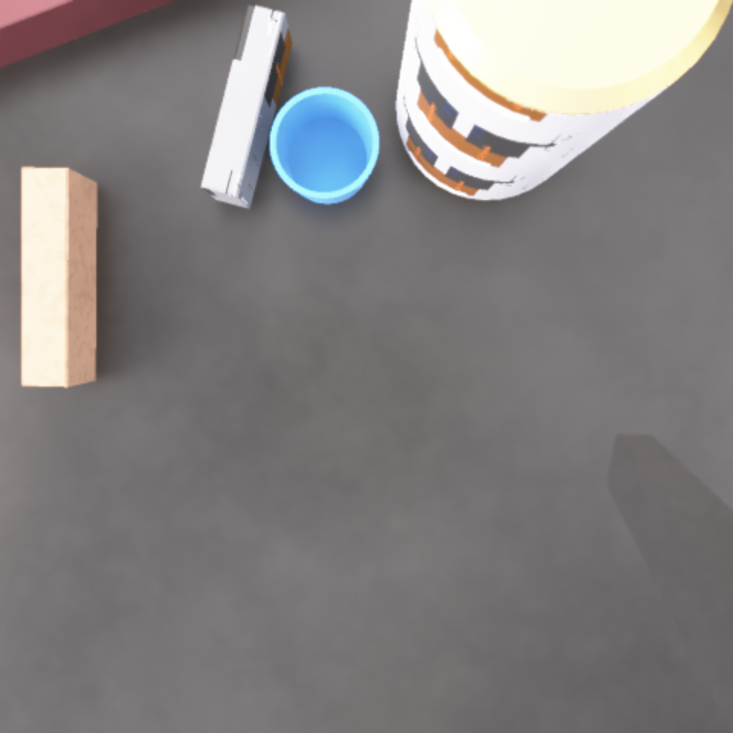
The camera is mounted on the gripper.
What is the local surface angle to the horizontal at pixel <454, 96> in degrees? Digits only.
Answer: 90
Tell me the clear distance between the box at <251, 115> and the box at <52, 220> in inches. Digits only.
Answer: 1.8
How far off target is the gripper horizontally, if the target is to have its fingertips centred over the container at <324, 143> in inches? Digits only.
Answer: 3.0
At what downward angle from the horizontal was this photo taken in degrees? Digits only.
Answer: 87
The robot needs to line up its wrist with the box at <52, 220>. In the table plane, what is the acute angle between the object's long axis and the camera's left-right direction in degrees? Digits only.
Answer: 88
